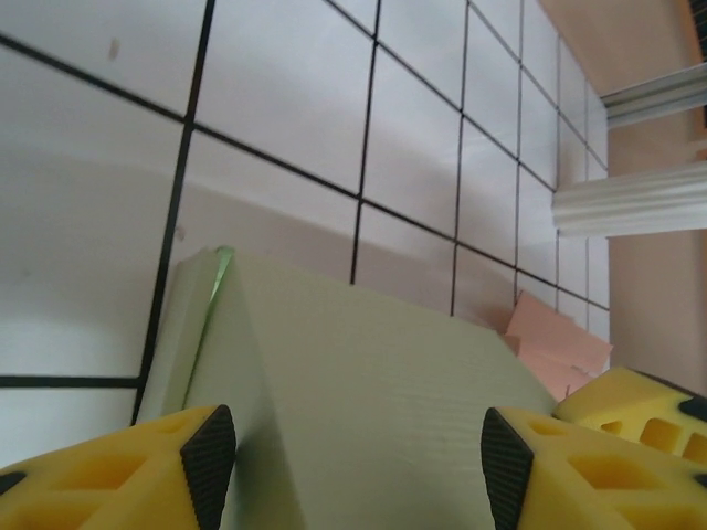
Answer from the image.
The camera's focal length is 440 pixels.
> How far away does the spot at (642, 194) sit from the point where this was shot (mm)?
Depth: 395 mm.
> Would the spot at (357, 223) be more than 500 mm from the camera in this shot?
No
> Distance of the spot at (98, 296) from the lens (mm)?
Roughly 145 mm from the viewpoint.
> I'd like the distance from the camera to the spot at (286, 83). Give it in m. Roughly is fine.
0.21 m.
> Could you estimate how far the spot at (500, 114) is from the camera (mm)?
Estimated at 377 mm.
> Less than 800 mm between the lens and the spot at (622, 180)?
Yes
